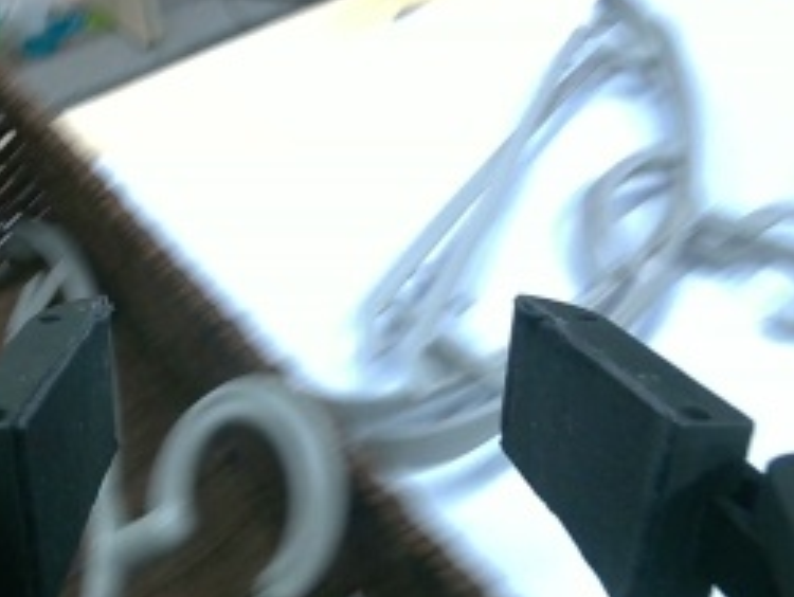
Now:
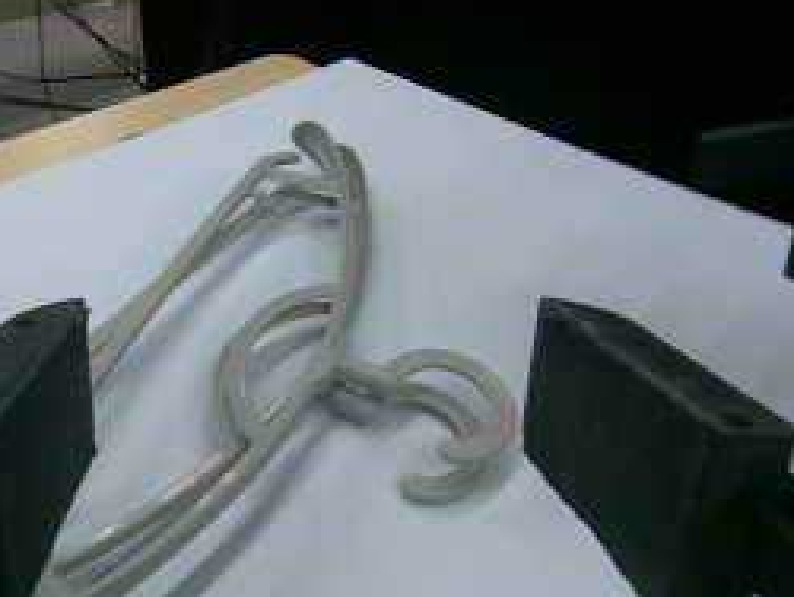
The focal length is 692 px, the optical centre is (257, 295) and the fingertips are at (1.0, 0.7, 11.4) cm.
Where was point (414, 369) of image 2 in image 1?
[777, 218]
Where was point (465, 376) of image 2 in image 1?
out of view
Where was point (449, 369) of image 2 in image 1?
out of view
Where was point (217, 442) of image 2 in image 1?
[592, 275]
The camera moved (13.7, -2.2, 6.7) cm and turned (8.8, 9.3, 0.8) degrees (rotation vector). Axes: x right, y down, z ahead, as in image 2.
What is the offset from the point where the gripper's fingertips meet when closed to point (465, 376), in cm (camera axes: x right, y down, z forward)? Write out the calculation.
Same point in image 1: out of view, so can't triangulate
Estimated depth ≈ 34.1 cm
Right of the camera = (x − centre x) × depth / focal length = (465 − 257) × 34.1 / 692 = 10.2 cm
Down from the camera = (y − centre y) × depth / focal length = (376 − 295) × 34.1 / 692 = 4.0 cm
Offset = (right, down, depth) − fingertips = (10.2, 4.0, 34.1) − (1.0, 0.7, 11.4) = (9.2, 3.3, 22.7) cm
Between the fingers? no
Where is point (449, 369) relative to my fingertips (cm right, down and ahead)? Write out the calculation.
Same point in image 1: out of view, so can't triangulate
Estimated depth ≈ 34.1 cm
Right of the camera = (x − centre x) × depth / focal length = (449 − 257) × 34.1 / 692 = 9.5 cm
Down from the camera = (y − centre y) × depth / focal length = (369 − 295) × 34.1 / 692 = 3.6 cm
Offset = (right, down, depth) − fingertips = (9.5, 3.6, 34.1) − (1.0, 0.7, 11.4) = (8.5, 2.9, 22.7) cm
Between the fingers? no
